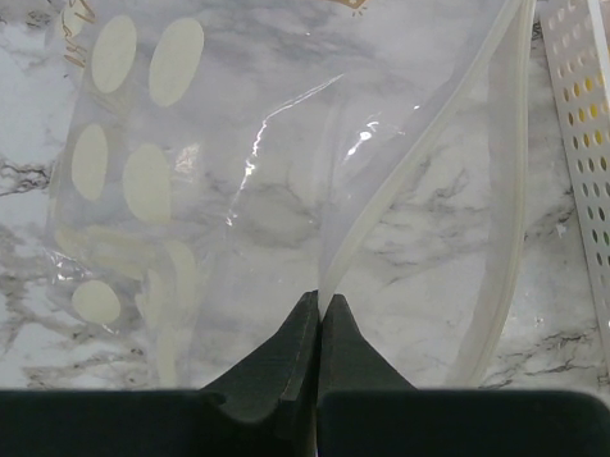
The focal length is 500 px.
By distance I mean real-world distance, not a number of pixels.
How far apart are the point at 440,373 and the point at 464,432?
1.081ft

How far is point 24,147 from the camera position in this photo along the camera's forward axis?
1.158ft

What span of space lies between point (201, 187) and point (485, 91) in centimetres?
19.6

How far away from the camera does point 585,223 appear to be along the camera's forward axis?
1.011ft

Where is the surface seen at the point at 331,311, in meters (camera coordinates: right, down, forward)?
(0.007, 0.021, 0.124)

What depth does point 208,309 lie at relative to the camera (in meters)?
0.348

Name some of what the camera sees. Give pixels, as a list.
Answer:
- see-through zip-top bag [255,172]

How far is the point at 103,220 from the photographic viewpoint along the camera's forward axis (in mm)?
348

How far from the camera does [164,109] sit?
13.26 inches

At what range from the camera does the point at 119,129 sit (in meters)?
0.342

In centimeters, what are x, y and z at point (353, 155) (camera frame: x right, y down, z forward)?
(3.2, -4.8, 33.0)

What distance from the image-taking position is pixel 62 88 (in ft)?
1.141

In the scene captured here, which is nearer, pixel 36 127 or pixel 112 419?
pixel 112 419

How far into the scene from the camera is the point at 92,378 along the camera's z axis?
0.360m

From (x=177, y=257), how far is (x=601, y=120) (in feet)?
0.887

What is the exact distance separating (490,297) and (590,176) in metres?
0.100

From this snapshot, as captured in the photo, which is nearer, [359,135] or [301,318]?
[301,318]

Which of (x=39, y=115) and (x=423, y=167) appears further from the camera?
(x=39, y=115)
